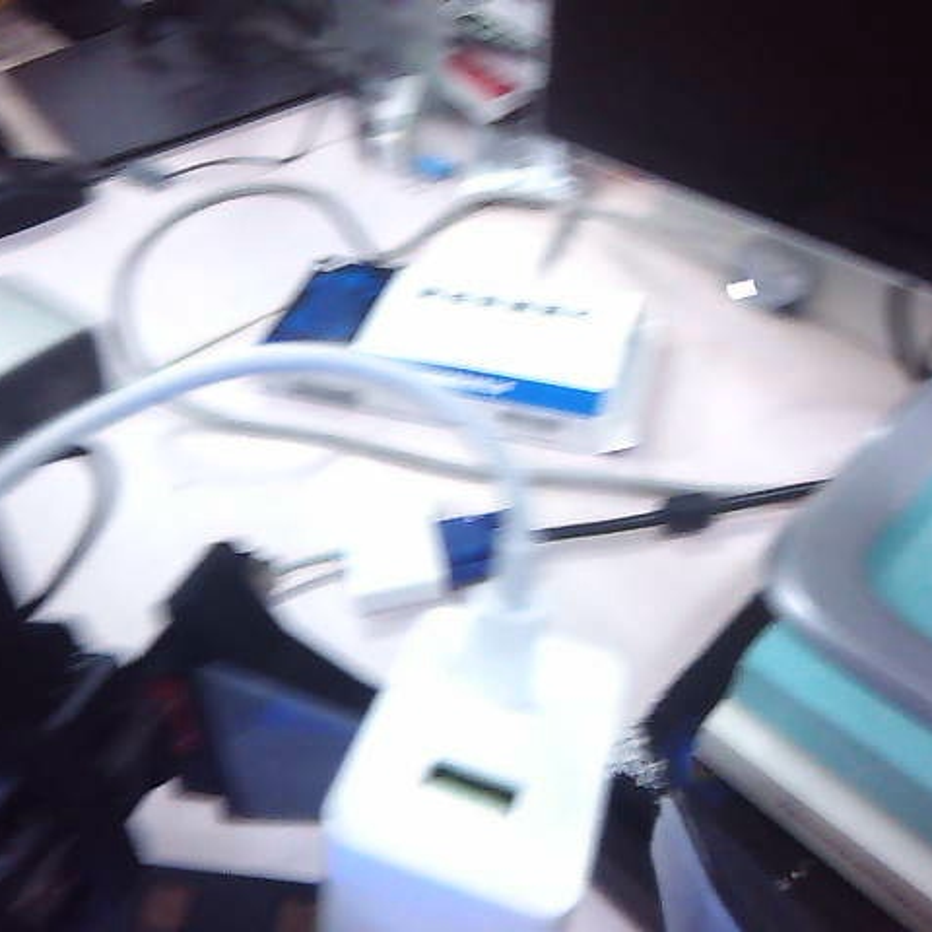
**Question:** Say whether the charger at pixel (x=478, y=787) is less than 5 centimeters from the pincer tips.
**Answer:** yes

